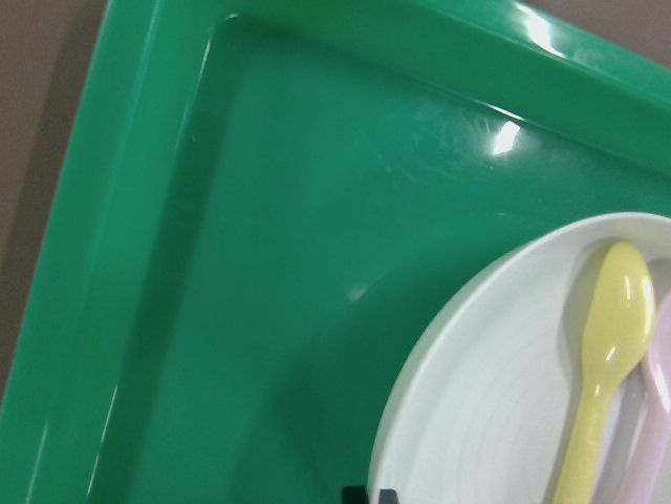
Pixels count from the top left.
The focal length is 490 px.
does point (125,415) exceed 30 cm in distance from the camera no
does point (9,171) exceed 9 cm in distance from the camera yes
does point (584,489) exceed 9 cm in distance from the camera yes
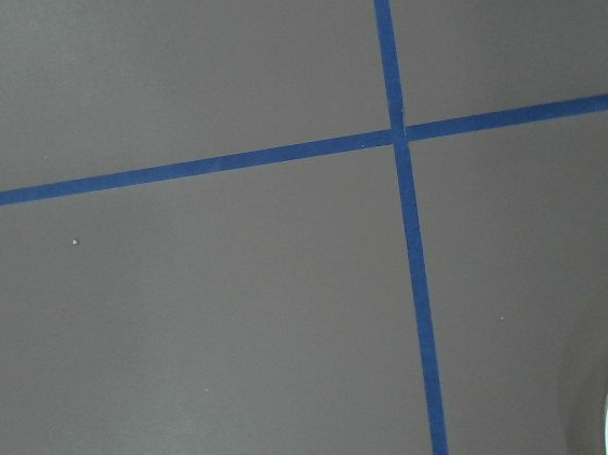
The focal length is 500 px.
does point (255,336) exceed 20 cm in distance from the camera yes
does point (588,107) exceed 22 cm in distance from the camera yes
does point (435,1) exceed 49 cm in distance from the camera no
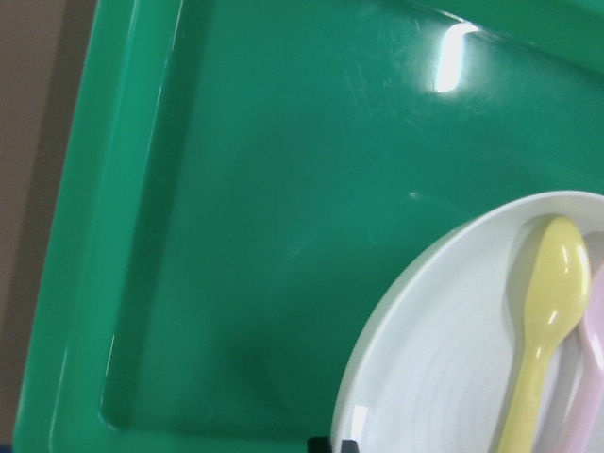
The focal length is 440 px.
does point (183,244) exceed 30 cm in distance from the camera no
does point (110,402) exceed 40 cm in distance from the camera no
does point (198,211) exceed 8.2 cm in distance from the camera yes
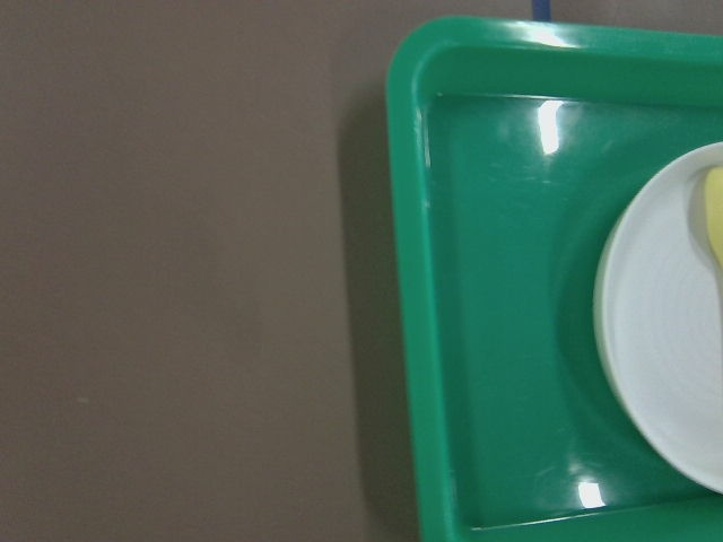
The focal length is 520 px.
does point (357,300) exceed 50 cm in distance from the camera no
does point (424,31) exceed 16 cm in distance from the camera yes
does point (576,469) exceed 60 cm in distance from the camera no
